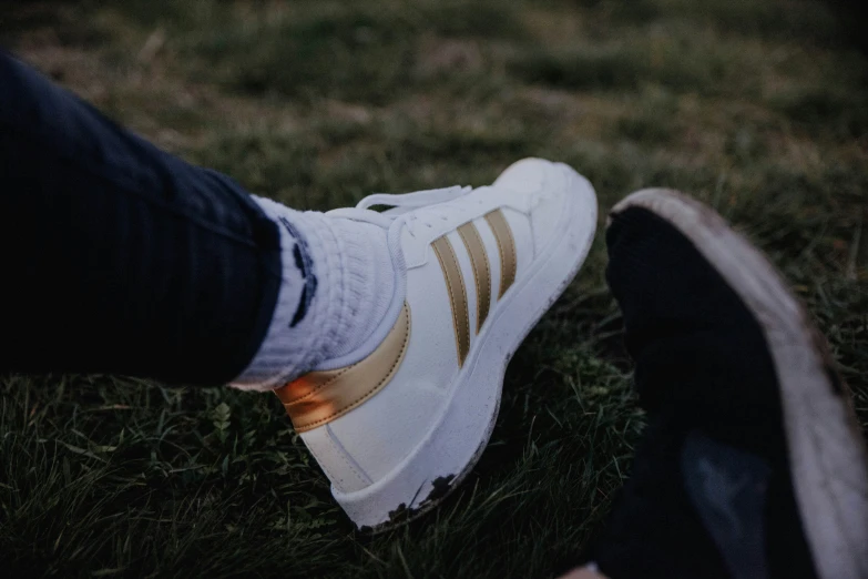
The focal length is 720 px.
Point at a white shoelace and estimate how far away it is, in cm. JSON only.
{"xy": [407, 207], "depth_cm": 49.3}
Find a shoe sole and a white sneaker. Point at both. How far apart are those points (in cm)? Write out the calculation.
Shoe sole: at (479, 379), depth ≈ 45.6 cm
White sneaker: at (441, 335), depth ≈ 42.9 cm
Offset across the image ≈ 3.8 cm
Depth offset = 45.6 − 42.9 = 2.7 cm
Distance = √(offset across the image² + depth offset²) = √(3.8² + 2.7²) = 4.7 cm
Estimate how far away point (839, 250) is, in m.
0.635
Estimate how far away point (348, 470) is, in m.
0.400
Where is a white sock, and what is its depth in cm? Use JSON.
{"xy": [322, 293], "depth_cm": 36.2}
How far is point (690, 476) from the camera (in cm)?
34.7
